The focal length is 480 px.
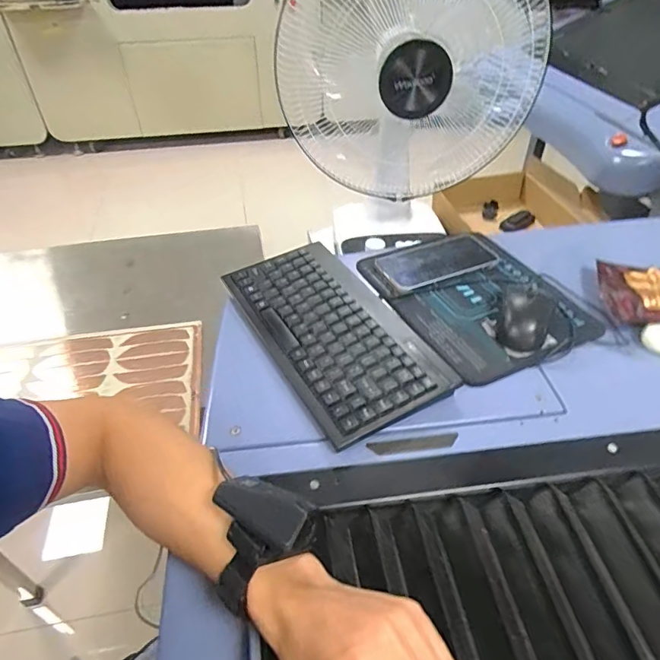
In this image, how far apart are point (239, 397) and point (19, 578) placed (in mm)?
1115

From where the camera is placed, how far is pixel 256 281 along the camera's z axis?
0.597 metres

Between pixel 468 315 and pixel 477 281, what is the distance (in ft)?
0.223

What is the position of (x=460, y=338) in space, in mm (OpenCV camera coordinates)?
(151, 10, 554)

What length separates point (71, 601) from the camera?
122.5 centimetres

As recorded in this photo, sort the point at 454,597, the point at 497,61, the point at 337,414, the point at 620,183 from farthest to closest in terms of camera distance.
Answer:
the point at 620,183 > the point at 497,61 > the point at 337,414 > the point at 454,597

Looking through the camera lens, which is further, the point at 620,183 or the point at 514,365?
the point at 620,183

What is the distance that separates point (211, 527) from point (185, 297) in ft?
2.642

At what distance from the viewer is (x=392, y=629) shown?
0.830 feet

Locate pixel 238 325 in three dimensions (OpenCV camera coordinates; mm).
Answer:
(-107, -5, 561)

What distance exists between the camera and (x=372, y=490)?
16.24 inches

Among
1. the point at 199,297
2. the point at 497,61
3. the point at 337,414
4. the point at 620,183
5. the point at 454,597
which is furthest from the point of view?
the point at 620,183

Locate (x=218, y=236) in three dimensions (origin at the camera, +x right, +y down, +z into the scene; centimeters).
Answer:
(-28.2, -23.6, 121.5)

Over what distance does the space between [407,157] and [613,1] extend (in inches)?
59.84

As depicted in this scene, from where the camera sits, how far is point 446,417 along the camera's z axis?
469 millimetres

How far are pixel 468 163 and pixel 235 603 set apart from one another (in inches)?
35.51

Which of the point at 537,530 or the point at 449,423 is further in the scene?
the point at 449,423

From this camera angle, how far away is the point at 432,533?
1.326ft

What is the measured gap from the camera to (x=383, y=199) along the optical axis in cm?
105.5

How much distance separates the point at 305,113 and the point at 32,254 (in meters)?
0.749

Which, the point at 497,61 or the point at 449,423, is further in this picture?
the point at 497,61

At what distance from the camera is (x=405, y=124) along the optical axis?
961mm

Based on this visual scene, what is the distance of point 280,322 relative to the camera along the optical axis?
547 millimetres
